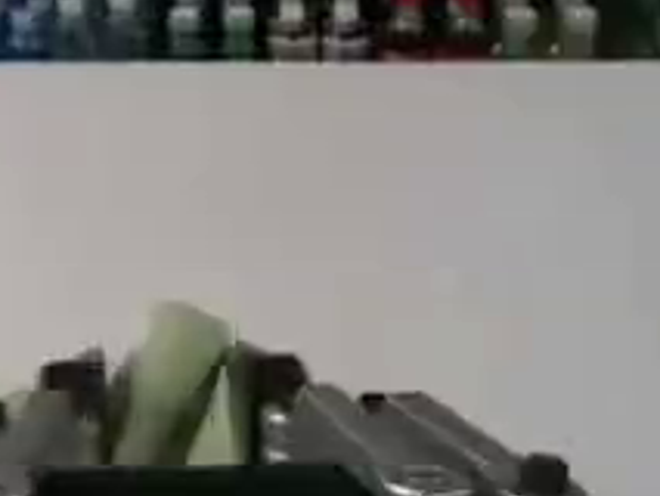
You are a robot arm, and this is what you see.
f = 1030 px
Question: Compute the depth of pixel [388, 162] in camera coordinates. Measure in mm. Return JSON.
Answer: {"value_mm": 499}

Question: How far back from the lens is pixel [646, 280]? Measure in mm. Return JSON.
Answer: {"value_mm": 418}

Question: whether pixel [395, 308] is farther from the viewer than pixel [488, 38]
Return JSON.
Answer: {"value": false}

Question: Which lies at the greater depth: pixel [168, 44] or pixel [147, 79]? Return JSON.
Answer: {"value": "pixel [168, 44]"}

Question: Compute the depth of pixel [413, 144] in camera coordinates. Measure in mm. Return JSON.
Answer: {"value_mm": 516}

